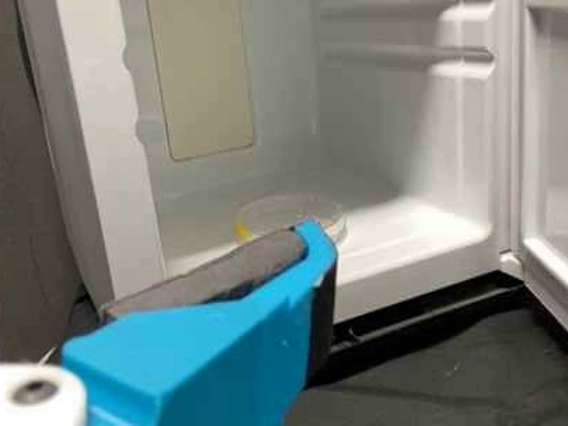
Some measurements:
> Which sits in front relative to the camera, pixel x=241, y=156 or pixel x=136, y=248?
pixel x=136, y=248
> What depth would a depth sensor at the camera report for pixel x=356, y=90, in inches? Digits only.
24.6
> camera to pixel x=295, y=77 distance pls
Use inches. Digits only.
26.4
